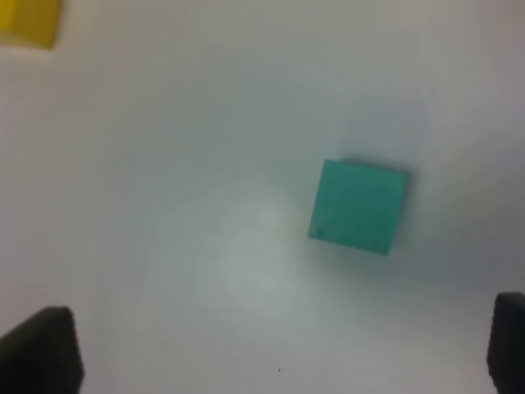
(1) What's the horizontal offset of the yellow cube from the tool tip in this view?
[A] right: 14 cm [B] left: 14 cm
Solution: B
(2) In gripper-forward terms, how far away is the yellow cube from the tips?
[A] 24 cm [B] 11 cm
Solution: A
